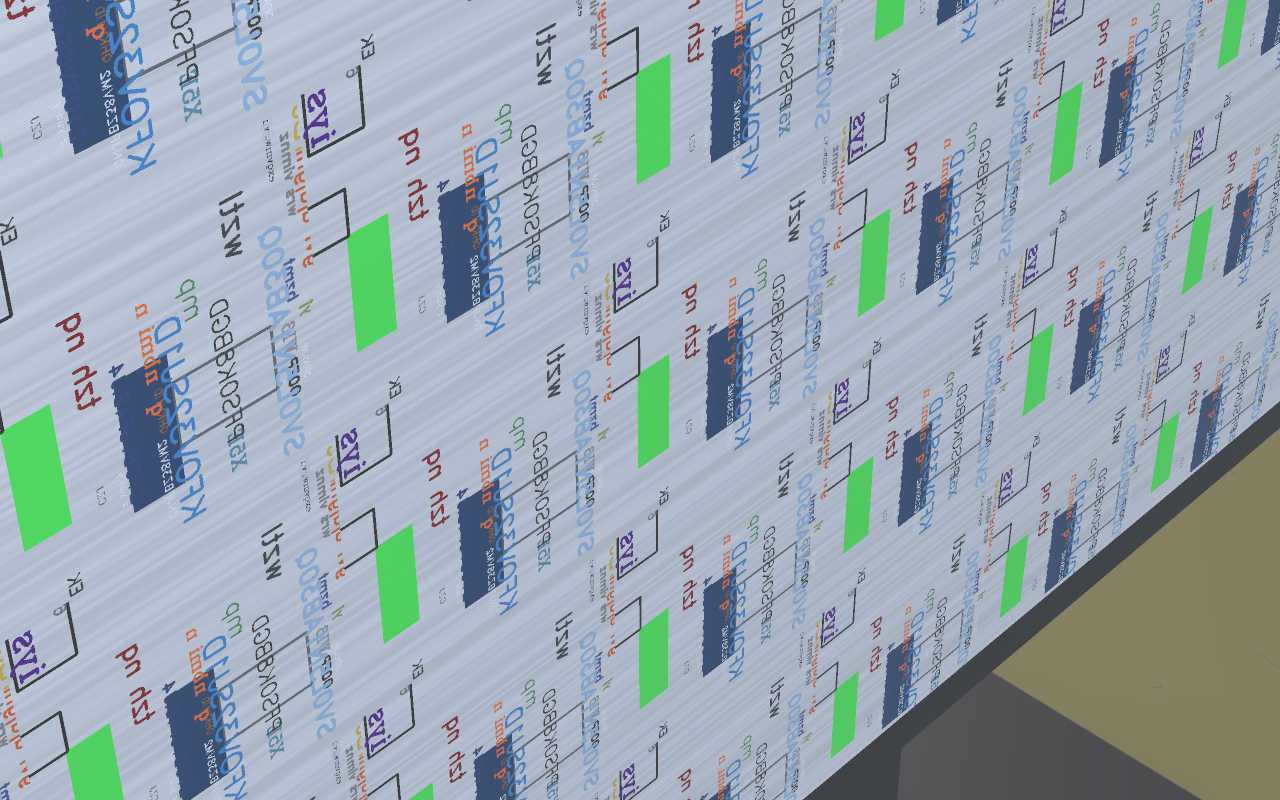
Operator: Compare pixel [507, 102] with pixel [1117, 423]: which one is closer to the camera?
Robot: That's pixel [507, 102].
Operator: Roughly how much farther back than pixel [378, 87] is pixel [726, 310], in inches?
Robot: Just about 3.4 inches.
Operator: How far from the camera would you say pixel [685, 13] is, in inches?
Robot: 15.1 inches.
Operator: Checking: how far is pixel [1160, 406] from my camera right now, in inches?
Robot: Estimated at 22.7 inches.
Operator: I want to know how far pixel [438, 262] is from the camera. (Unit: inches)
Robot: Estimated at 14.5 inches.
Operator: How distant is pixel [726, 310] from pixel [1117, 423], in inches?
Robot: 6.4 inches
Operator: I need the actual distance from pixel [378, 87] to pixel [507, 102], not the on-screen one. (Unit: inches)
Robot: Just about 1.0 inches.
